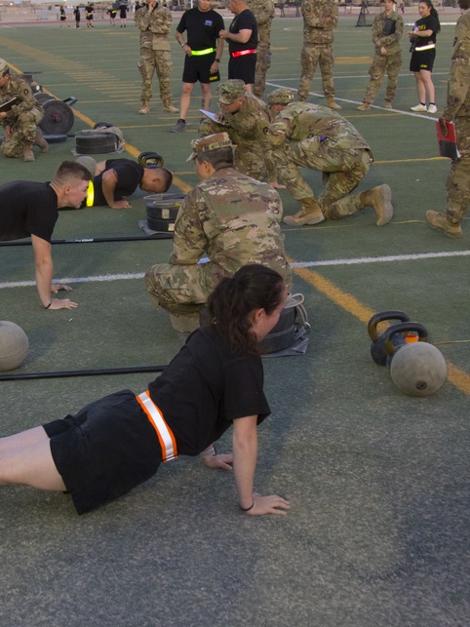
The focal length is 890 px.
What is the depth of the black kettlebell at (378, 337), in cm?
574.2
